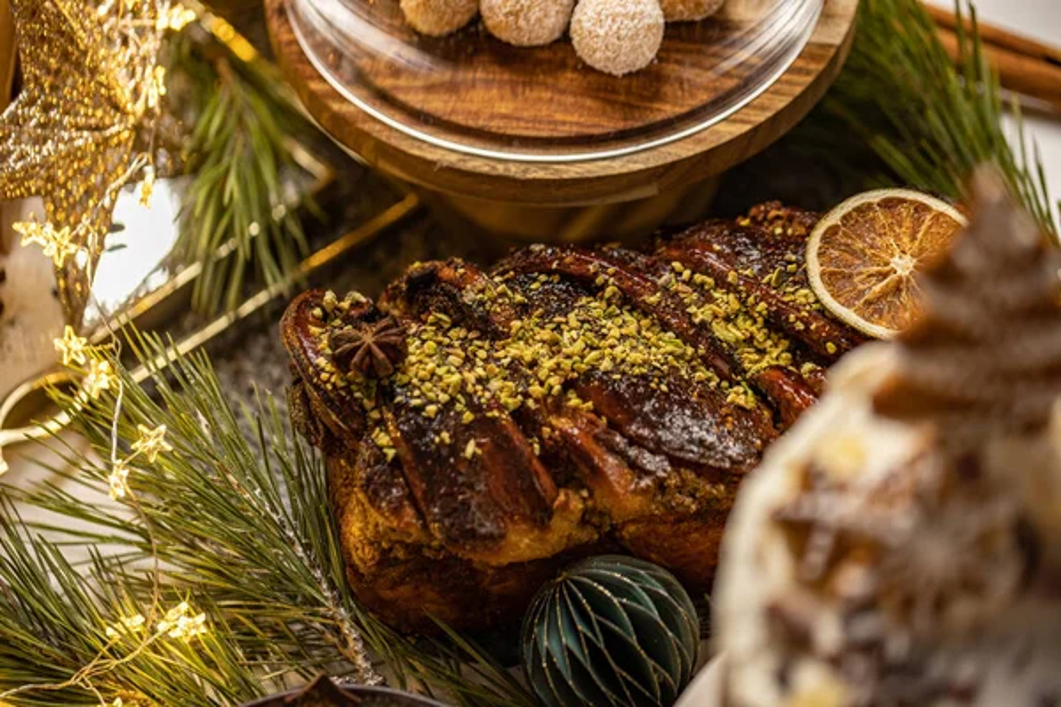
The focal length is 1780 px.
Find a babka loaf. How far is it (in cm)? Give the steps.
Pixel: (552, 410)
Edges: (335, 485), (833, 320)
Size in the image = √((833 - 335)² + (485 - 320)²) = 525 px
Real size ≈ 20.0 cm
Distance from the camera = focal length · real size / size in the image = 1780 · 20.0 / 525 = 67.8 cm
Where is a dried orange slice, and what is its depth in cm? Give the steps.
Pixel: (877, 257)
Edges: (830, 311), (931, 197)
Size in the image = √((931 - 830)² + (311 - 197)²) = 152 px
Real size ≈ 6.0 cm
Distance from the camera = focal length · real size / size in the image = 1780 · 6.0 / 152 = 70.3 cm
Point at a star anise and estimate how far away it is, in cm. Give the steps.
Pixel: (370, 347)
Edges: (333, 352), (404, 343)
Size in the image = √((404 - 333)² + (352 - 343)²) = 72 px
Real size ≈ 2.7 cm
Distance from the camera = focal length · real size / size in the image = 1780 · 2.7 / 72 = 66.8 cm
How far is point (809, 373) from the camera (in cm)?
67.8
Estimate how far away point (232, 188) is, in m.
0.869
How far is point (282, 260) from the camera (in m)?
0.876
